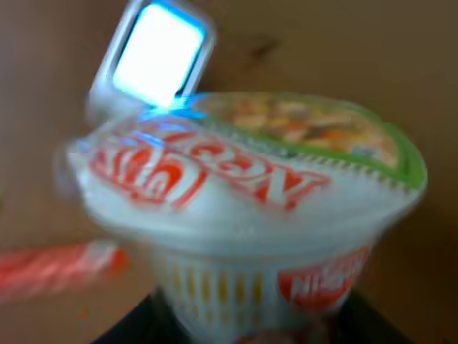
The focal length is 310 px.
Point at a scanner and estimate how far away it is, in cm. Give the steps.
Pixel: (150, 57)
Opposite edges: (108, 49), (196, 87)
Apparent span = √((196 − 108)² + (87 − 49)²) = 96 px
Real span ≈ 9.2 cm
Distance = focal length × real span / apparent span = 310 × 9.2 / 96 = 29.7 cm
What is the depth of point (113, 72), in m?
0.30
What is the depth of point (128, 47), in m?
0.30
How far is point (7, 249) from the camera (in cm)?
29.0
